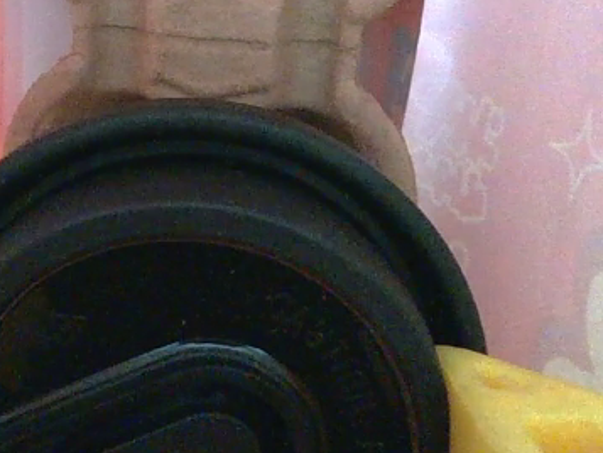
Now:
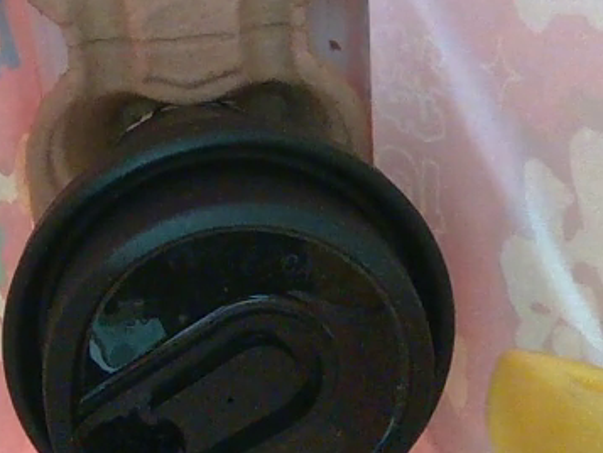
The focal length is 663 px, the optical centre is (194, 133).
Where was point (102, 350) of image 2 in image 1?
moved
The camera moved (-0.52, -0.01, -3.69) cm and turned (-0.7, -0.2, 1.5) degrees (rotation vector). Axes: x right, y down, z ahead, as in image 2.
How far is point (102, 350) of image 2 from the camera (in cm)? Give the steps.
Match in image 1: it moved, so can't triangulate
Depth by eye ≈ 11.5 cm
